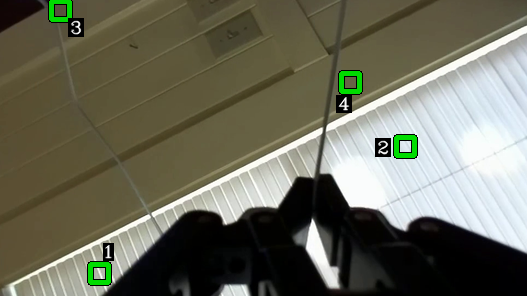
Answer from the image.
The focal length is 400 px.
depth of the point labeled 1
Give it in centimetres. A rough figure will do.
81 centimeters.

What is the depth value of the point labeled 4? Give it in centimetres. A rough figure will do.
81 centimeters.

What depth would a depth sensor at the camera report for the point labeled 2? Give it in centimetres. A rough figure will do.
80 centimeters.

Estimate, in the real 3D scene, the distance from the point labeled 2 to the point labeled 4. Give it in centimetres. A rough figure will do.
16 centimeters.

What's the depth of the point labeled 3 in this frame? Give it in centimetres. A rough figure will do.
94 centimeters.

